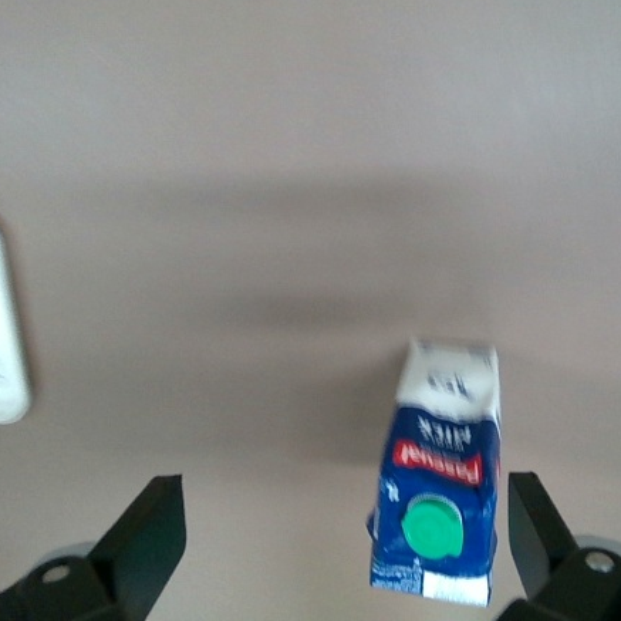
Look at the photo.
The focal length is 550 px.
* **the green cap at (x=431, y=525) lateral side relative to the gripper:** right
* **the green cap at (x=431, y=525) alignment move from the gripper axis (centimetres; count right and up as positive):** [4.0, -9.7]
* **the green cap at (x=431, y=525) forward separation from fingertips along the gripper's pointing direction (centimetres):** 14.0
